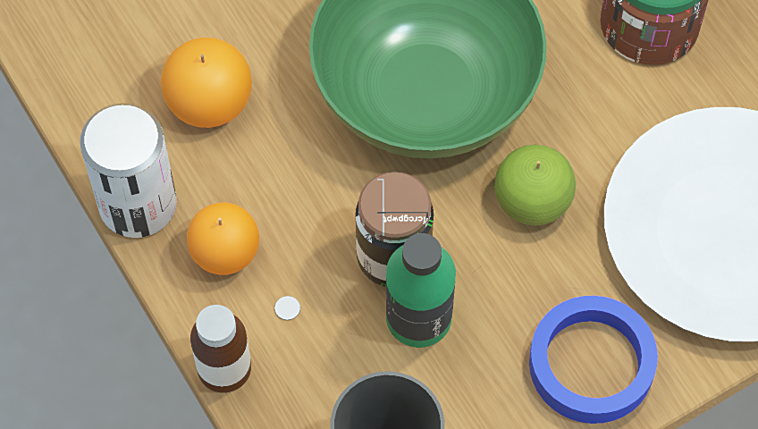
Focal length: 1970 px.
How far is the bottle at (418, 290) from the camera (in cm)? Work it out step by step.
Real span ≈ 5.3 cm
Endpoints: (386, 290), (454, 290)
Span in the image = 454 - 386 = 68 px
Depth = focal length · real span / span in the image = 1970 · 5.3 / 68 = 153.5 cm
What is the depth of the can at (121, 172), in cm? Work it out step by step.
Real span ≈ 6.4 cm
Endpoints: (90, 180), (168, 160)
Span in the image = √((168 - 90)² + (180 - 160)²) = 81 px
Depth = focal length · real span / span in the image = 1970 · 6.4 / 81 = 155.7 cm
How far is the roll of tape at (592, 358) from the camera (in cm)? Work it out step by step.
Real span ≈ 10.4 cm
Endpoints: (572, 419), (612, 300)
Span in the image = √((612 - 572)² + (419 - 300)²) = 126 px
Depth = focal length · real span / span in the image = 1970 · 10.4 / 126 = 162.6 cm
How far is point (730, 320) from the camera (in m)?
1.604
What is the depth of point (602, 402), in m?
1.563
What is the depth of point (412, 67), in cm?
171.8
